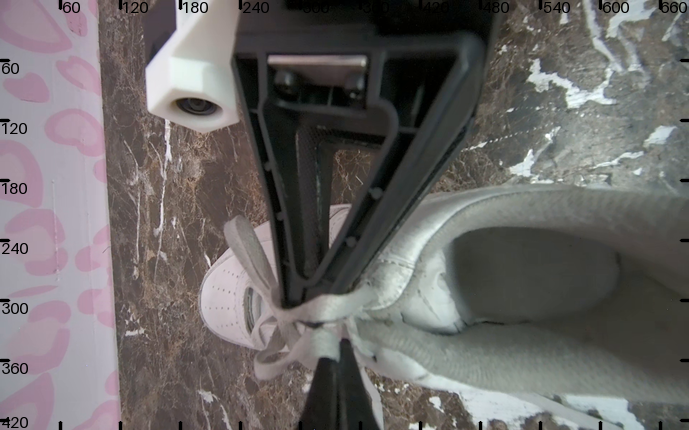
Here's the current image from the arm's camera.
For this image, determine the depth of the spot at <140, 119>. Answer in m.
0.297 meters
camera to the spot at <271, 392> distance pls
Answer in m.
0.236 meters
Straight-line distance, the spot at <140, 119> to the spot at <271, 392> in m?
0.330 meters
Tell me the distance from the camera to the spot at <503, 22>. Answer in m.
0.166 meters
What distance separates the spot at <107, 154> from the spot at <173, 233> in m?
0.155 meters
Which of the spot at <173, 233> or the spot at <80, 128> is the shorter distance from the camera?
the spot at <173, 233>
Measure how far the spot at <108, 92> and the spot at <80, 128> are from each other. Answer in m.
0.066 meters
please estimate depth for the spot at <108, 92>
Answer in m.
0.319 meters
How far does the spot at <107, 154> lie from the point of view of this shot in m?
0.322 meters
